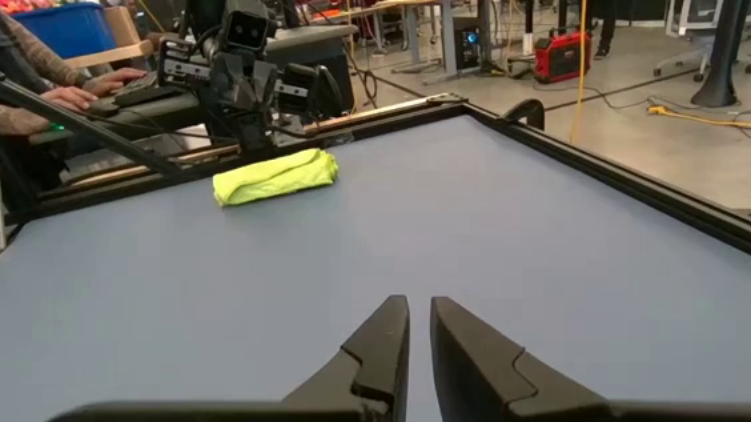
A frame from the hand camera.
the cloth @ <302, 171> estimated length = 17.9cm
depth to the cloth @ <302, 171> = 63.0cm
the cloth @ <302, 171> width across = 5.4cm
